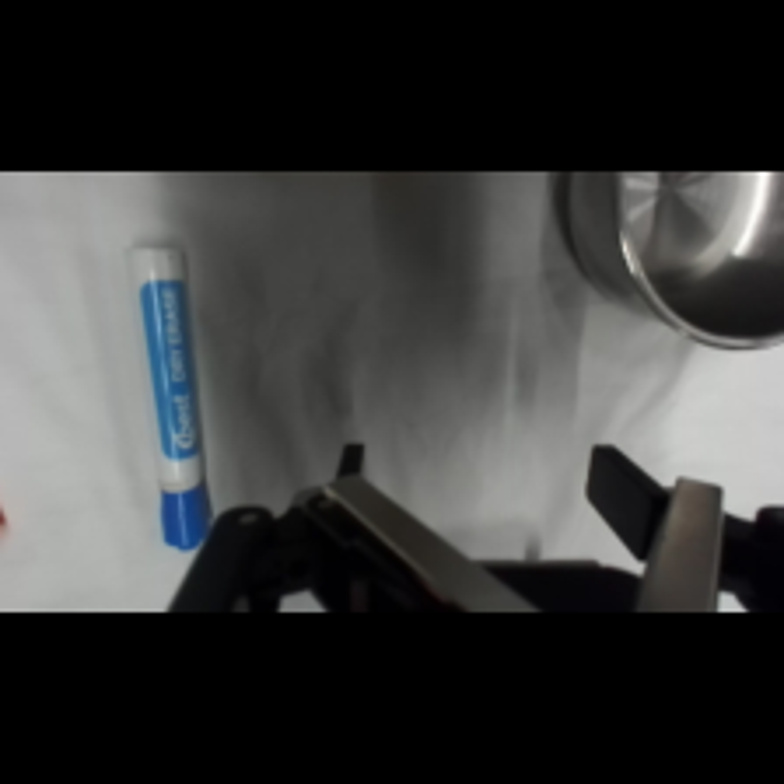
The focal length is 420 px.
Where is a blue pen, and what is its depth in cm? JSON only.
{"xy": [173, 390], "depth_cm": 16.3}
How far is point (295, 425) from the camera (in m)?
0.194
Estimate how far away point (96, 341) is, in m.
0.169
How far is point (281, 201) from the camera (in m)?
0.170
